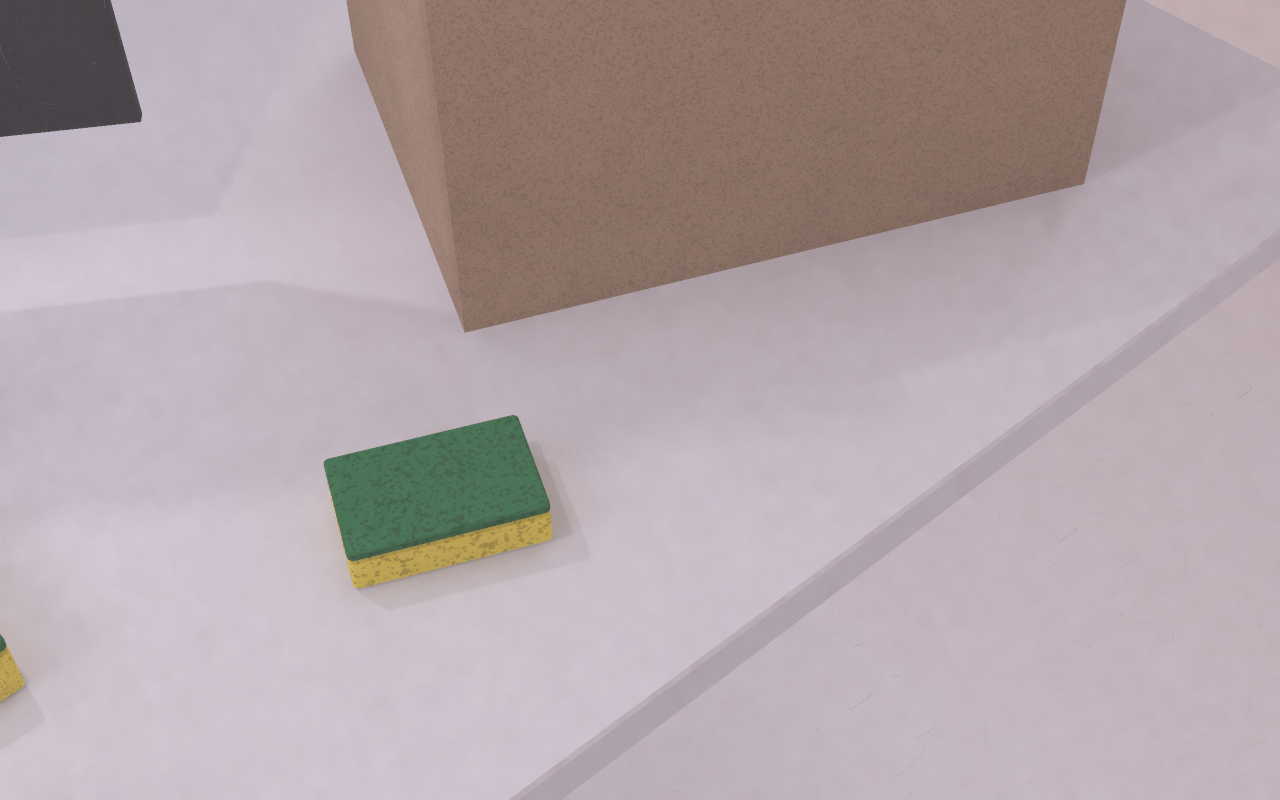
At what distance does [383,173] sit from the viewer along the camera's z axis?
3.458ft

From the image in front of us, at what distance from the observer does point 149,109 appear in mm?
1104

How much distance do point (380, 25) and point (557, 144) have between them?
16.9 centimetres

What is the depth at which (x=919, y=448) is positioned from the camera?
0.885 meters

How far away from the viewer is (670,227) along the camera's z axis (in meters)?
0.948

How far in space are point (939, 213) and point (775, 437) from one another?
0.694 ft

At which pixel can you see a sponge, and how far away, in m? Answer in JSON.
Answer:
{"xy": [437, 500], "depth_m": 0.826}

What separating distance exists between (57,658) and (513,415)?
25.3 centimetres

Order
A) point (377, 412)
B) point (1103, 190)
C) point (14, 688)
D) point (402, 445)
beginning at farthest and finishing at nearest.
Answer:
point (1103, 190), point (377, 412), point (402, 445), point (14, 688)

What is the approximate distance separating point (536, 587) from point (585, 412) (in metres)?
0.121

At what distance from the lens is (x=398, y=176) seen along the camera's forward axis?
1052mm

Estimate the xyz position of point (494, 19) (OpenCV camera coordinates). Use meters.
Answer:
(-0.071, -0.186, 0.813)

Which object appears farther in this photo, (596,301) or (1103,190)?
(1103,190)

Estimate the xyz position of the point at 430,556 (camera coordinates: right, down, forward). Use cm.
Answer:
(-10.4, 7.8, 82.2)

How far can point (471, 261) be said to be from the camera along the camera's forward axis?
0.916 meters

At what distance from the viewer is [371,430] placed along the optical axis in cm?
89.9

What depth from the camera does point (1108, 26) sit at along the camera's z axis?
3.124ft

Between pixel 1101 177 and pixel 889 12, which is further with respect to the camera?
pixel 1101 177
